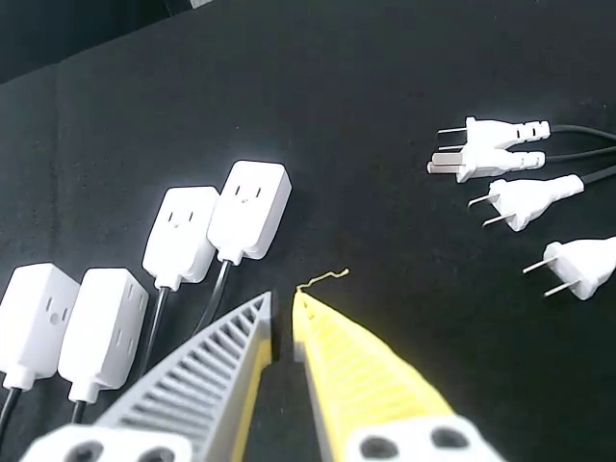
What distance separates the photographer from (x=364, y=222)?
0.783 feet

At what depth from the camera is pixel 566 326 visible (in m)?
0.188

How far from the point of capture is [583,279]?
189 mm

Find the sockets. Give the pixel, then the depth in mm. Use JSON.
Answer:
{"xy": [251, 206], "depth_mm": 234}

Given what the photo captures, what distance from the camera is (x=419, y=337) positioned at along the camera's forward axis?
19.7cm

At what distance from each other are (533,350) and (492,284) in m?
0.034

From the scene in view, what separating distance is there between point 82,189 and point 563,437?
304mm

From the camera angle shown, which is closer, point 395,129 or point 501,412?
point 501,412

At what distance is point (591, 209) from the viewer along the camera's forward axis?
0.712 ft

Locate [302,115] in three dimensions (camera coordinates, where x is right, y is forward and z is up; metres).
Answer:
(-0.002, 0.299, 0.080)

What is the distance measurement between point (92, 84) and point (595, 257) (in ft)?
1.263

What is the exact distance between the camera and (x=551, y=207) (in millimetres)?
222

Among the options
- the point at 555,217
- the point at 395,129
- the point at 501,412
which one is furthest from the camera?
the point at 395,129

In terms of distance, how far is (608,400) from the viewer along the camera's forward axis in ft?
0.553

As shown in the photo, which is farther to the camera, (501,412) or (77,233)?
(77,233)

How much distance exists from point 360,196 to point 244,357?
0.159 metres

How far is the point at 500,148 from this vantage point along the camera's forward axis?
23.9cm

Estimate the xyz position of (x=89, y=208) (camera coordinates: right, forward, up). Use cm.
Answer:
(-14.2, 28.6, 1.6)
